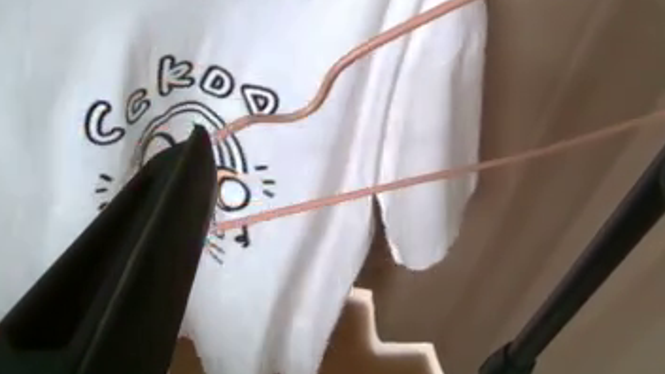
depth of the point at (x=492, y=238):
93.0 cm.
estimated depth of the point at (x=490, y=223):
90.8 cm.
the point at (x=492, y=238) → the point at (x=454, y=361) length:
39.9 cm.
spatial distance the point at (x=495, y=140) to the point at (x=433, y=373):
64.1 cm.
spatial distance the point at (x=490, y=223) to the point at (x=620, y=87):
34.0 cm.
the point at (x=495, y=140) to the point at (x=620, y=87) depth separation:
17.6 cm.
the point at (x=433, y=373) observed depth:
125.0 cm.
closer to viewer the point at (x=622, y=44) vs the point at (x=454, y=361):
The point at (x=622, y=44).
